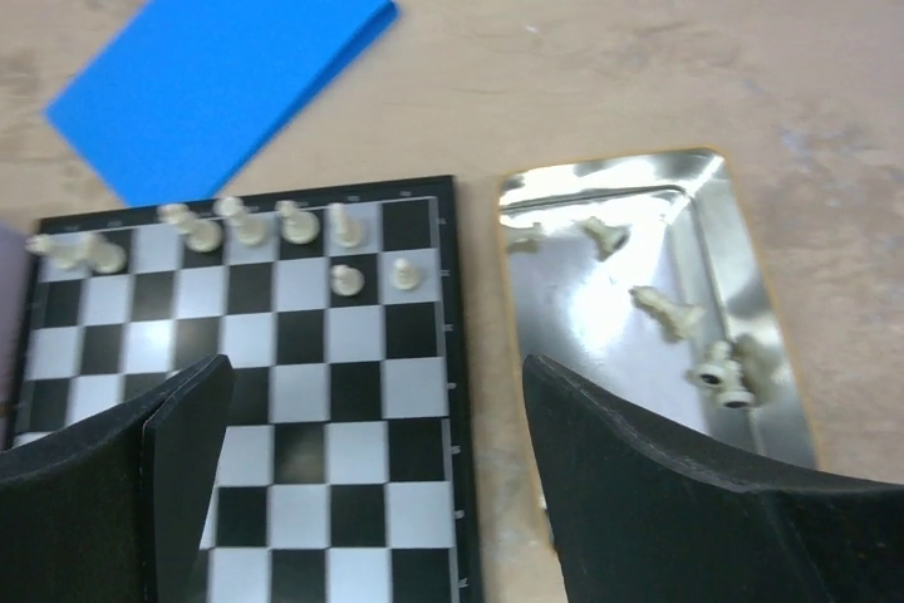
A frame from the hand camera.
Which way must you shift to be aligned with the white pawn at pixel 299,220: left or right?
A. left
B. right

A

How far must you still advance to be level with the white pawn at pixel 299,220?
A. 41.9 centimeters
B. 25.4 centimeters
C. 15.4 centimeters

C

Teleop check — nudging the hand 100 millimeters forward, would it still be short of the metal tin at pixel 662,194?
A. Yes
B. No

A

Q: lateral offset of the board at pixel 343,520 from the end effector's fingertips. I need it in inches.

0.7 inches to the left

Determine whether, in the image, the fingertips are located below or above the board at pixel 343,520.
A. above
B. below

A

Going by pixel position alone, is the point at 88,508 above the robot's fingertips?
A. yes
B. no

B

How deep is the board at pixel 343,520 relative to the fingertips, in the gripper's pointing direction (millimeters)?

9 millimeters

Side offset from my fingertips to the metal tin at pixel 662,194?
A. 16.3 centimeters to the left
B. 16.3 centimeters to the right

B

